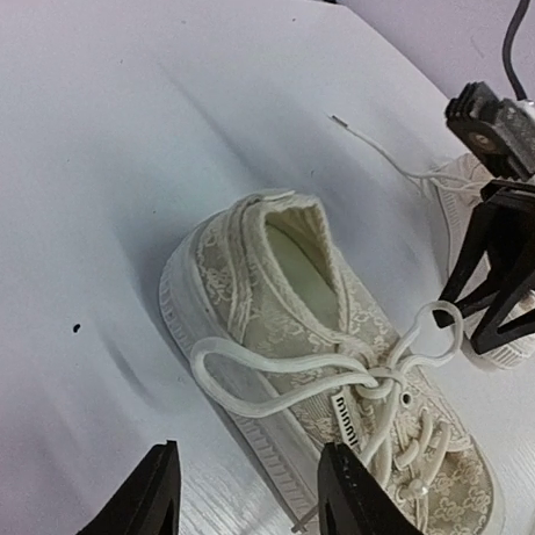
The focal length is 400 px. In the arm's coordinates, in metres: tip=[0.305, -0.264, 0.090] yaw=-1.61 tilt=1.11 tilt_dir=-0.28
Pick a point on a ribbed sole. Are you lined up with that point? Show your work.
Ribbed sole: at (279, 440)
Going straight down, the gripper lands at: (171, 474)
Gap right in the image: about 0.040 m
Gap up in the image: about 0.016 m
Image right, in the arm's axes = (cos(yaw), sin(yaw)) = (cos(-1.61), sin(-1.61)) = (-0.039, -0.999)
Image up, in the arm's axes = (-sin(yaw), cos(yaw)) = (0.999, -0.039)
Move = gap right * image right + gap up * image up = 0.040 * (-0.039, -0.999) + 0.016 * (0.999, -0.039) = (0.014, -0.041) m
Goal = tip + move = (0.305, -0.264) + (0.014, -0.041) = (0.319, -0.305) m
Length of the move = sqrt(0.014^2 + (-0.041)^2) = 0.043 m
Lined up (within 0.02 m)? 0.043 >= 0.02, so no
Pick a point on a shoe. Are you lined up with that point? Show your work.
Shoe: at (289, 344)
Going straight down, the gripper lands at: (171, 474)
Gap right in the image: about 0.028 m
Gap up in the image: about 0.048 m
Image right, in the arm's axes = (cos(yaw), sin(yaw)) = (cos(-1.61), sin(-1.61)) = (-0.039, -0.999)
Image up, in the arm's axes = (-sin(yaw), cos(yaw)) = (0.999, -0.039)
Move = gap right * image right + gap up * image up = 0.028 * (-0.039, -0.999) + 0.048 * (0.999, -0.039) = (0.047, -0.030) m
Goal = tip + move = (0.305, -0.264) + (0.047, -0.030) = (0.352, -0.294) m
Length of the move = sqrt(0.047^2 + (-0.030)^2) = 0.056 m
Lined up (within 0.02 m)? 0.056 >= 0.02, so no
